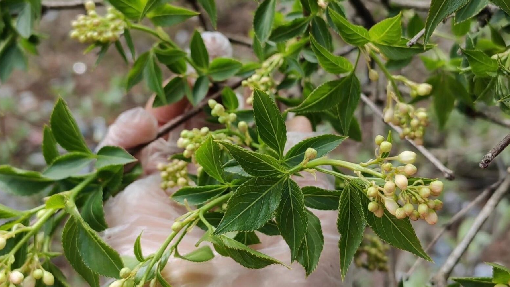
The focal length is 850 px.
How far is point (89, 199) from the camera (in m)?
0.28
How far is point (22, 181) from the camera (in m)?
0.28
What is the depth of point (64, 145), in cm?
27.9
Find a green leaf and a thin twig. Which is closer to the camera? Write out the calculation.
Green leaf: pixel (349, 226), depth ~ 22.6 cm
Thin twig: pixel (487, 212), depth ~ 32.1 cm
Compare the depths: 22.6 < 32.1
Closer: green leaf
